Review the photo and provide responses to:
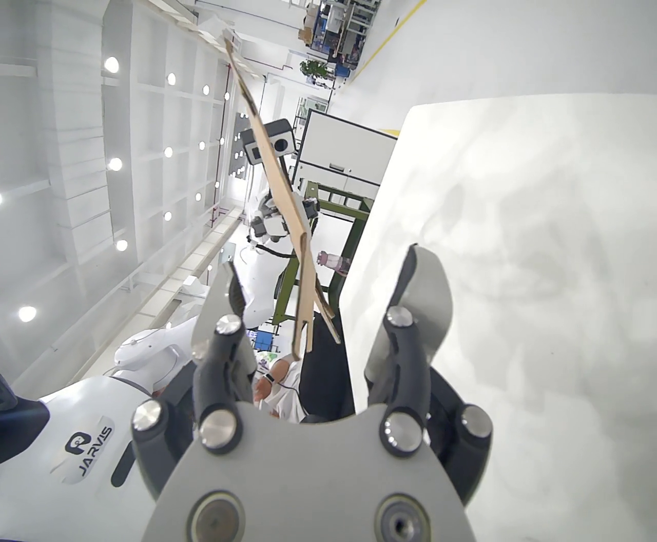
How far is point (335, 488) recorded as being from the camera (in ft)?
0.155

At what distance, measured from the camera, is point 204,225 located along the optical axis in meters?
6.888

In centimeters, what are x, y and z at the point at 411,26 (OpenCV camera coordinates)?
(92.1, -237.5, 237.7)

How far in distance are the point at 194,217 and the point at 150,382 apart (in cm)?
706.7

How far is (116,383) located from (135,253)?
584.8 cm

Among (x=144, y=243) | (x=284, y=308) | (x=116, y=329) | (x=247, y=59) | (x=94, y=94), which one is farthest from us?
(x=247, y=59)

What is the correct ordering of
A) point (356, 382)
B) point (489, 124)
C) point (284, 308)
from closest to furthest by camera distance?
point (489, 124), point (356, 382), point (284, 308)

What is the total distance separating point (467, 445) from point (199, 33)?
689.2 centimetres

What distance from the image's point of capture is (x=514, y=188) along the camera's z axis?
0.247 m

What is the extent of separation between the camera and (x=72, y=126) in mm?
3516

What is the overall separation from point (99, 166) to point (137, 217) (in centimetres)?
109.8

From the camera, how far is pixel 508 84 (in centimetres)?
107.4

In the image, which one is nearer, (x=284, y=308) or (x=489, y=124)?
(x=489, y=124)

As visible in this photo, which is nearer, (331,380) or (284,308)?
(331,380)

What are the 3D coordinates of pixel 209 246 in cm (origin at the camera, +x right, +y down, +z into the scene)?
(-307.0, -28.6, 655.6)

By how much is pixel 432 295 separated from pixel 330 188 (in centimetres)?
110.1

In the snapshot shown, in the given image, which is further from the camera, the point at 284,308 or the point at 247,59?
the point at 247,59

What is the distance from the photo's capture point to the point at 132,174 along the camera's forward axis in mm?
4511

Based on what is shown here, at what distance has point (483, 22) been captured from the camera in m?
1.310

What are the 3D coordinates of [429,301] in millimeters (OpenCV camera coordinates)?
(37, 15, 83)

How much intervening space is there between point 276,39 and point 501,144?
6.276 metres

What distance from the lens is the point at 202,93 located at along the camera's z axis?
579.8 cm

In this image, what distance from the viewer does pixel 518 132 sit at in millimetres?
252
